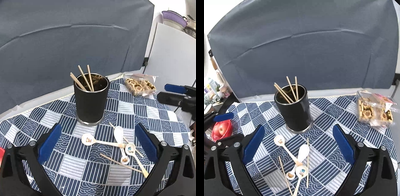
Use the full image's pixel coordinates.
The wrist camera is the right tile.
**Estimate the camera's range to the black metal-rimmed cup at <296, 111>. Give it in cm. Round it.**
around 27 cm

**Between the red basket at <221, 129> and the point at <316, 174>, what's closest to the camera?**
the point at <316, 174>

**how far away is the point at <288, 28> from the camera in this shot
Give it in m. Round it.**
around 0.31 m

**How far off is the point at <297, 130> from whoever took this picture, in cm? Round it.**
around 34 cm

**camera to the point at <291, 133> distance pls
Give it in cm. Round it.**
around 35 cm

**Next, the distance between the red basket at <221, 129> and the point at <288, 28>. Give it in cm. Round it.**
around 58 cm

